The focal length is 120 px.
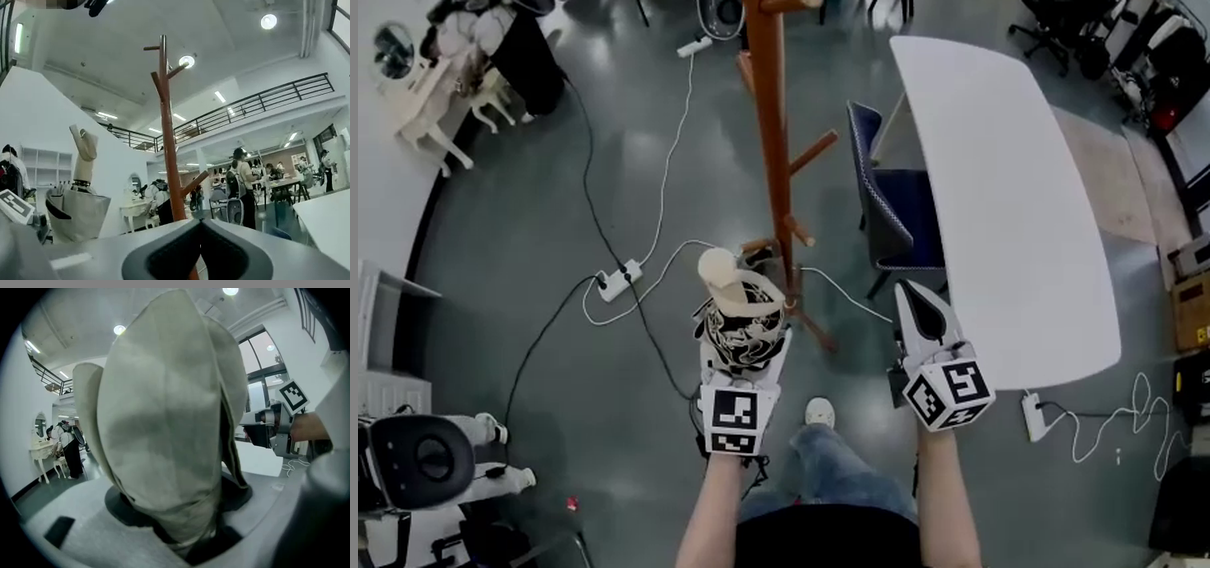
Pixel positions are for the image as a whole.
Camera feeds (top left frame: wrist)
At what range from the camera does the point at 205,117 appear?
4.92 metres

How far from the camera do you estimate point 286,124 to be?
9.573 ft

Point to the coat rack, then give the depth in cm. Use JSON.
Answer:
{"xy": [168, 159], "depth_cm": 33.9}

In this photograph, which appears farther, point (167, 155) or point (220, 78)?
point (220, 78)

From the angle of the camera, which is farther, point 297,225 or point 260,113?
point 260,113

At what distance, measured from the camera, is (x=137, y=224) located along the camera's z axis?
256.0cm

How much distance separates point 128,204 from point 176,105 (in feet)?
15.02

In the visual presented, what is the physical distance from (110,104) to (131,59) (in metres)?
2.55

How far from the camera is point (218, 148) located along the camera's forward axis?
4542mm

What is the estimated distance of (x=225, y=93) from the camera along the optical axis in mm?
4706

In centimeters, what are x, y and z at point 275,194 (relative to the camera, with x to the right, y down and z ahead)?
(200.6, 107.5, 183.2)

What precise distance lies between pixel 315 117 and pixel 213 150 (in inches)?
148.65

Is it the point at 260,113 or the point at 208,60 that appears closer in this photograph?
the point at 260,113

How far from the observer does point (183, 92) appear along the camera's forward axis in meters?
5.41

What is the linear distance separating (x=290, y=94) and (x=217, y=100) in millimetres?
2900

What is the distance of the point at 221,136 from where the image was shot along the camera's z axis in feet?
13.16

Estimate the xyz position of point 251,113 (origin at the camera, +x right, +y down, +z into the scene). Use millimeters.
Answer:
(2486, -946, 3652)

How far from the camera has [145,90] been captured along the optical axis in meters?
5.45
